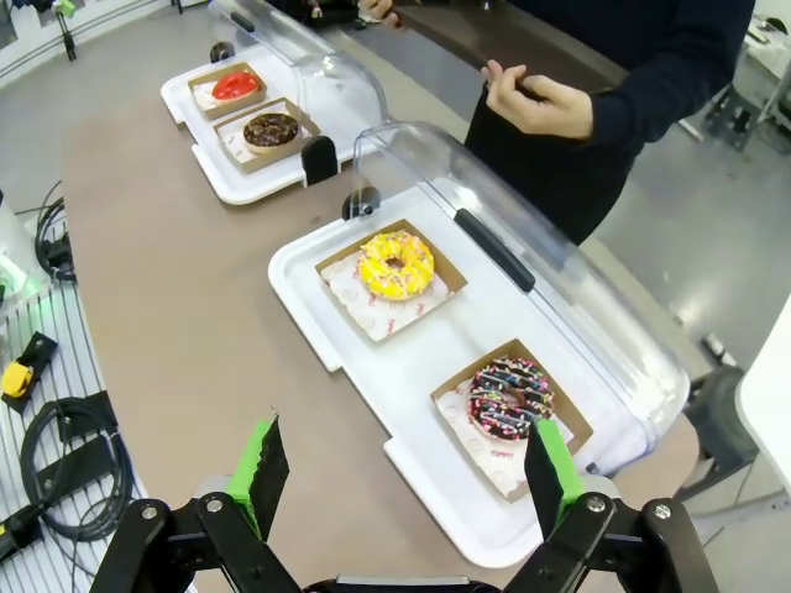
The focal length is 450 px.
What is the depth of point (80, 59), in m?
2.309
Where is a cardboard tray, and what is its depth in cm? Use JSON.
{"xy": [284, 151], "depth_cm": 66.6}
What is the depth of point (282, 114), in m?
0.707
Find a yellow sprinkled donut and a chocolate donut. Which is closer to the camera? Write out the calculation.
Yellow sprinkled donut: pixel (397, 262), depth ≈ 56.4 cm
Chocolate donut: pixel (267, 130), depth ≈ 68.0 cm
Depths: 56.4 < 68.0
Answer: yellow sprinkled donut
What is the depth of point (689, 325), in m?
1.662
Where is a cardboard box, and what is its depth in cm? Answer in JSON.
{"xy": [564, 410], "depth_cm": 47.7}
